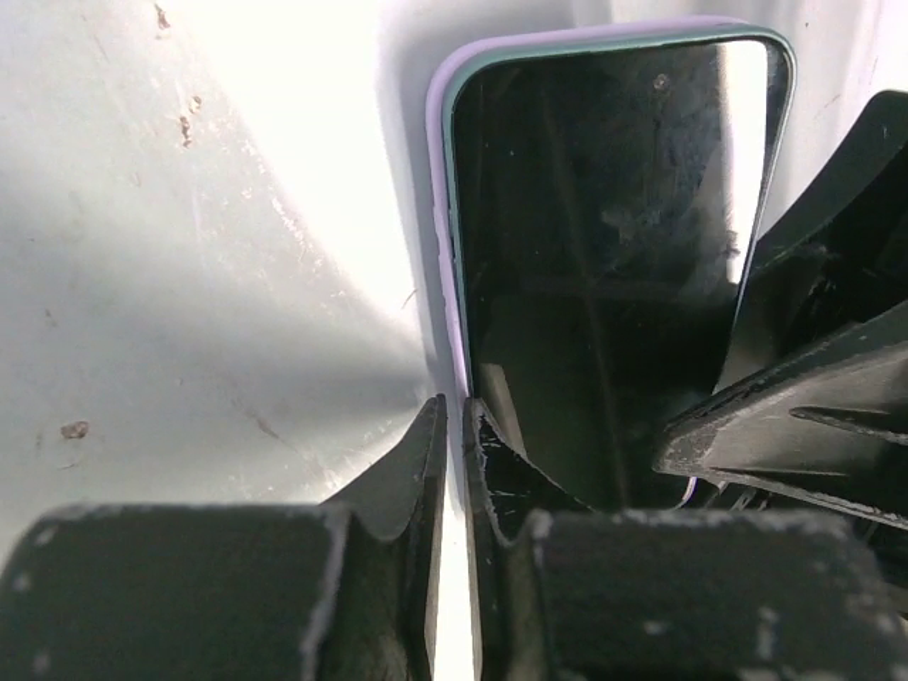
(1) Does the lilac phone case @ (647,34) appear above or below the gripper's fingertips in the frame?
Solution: above
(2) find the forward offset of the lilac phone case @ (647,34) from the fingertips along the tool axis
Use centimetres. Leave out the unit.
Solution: 4.2
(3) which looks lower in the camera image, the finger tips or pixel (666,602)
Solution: pixel (666,602)
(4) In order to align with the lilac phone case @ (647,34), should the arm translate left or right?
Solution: right
